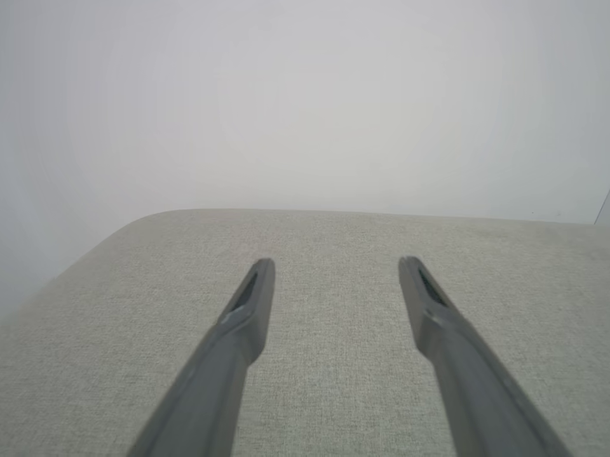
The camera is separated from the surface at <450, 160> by 26.4 inches.
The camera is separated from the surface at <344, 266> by 14.7 inches.
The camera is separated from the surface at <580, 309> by 11.5 inches.
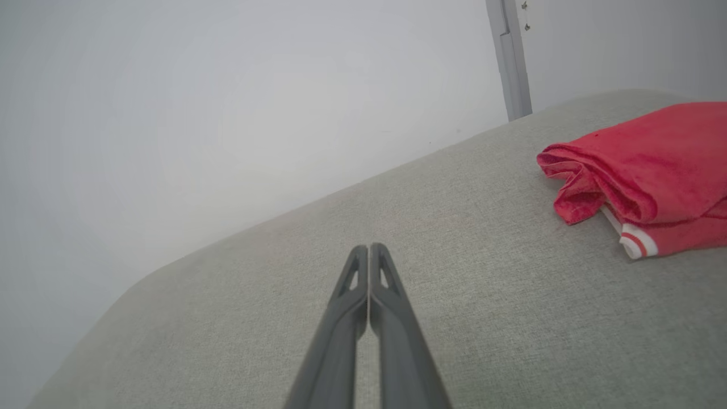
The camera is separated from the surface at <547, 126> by 14.4 inches.
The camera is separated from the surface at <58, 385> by 16.6 inches.
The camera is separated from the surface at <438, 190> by 13.6 inches.
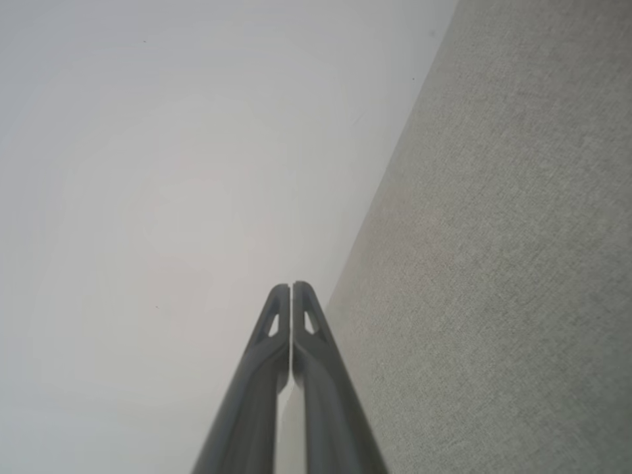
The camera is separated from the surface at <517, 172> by 7.9 inches.
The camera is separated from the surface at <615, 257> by 5.8 inches.
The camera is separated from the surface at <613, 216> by 5.9 inches.
